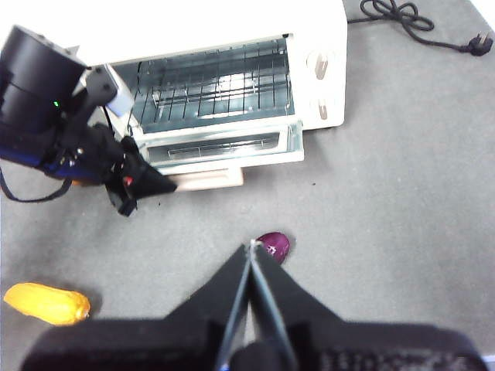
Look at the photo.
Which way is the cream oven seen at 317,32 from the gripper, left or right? Easy: right.
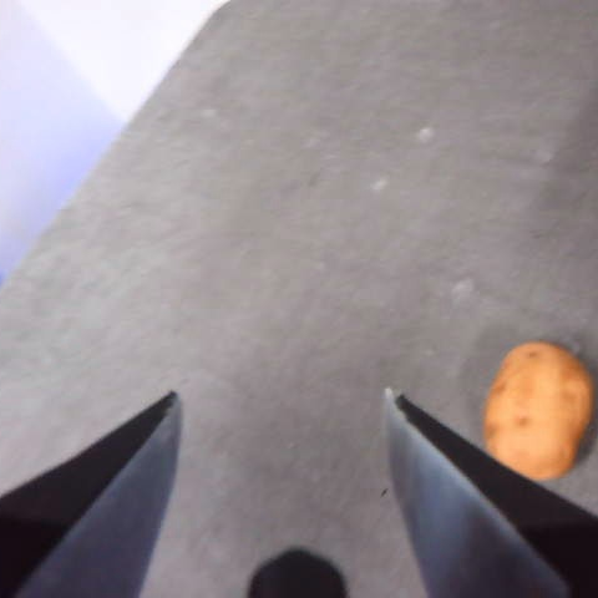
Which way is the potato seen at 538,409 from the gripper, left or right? Easy: right.
